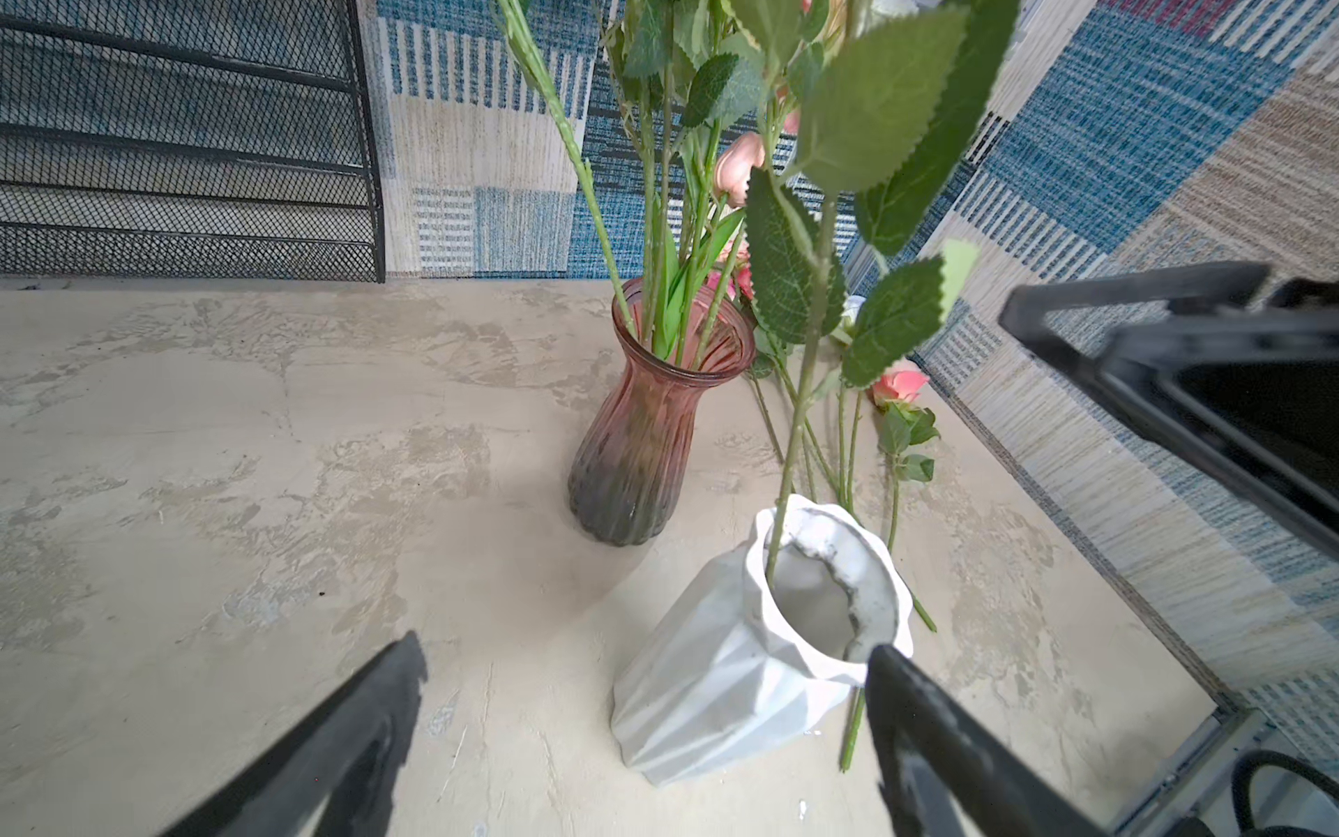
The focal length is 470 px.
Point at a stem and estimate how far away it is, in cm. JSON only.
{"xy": [830, 210], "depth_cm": 12.5}
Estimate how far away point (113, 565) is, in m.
0.327
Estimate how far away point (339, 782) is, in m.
0.071
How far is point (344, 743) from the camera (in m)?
0.070
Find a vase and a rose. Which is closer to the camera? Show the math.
Vase: pixel (755, 655), depth ≈ 18.5 cm
Rose: pixel (904, 379), depth ≈ 63.9 cm
Compare the depths: 18.5 < 63.9
Closer: vase
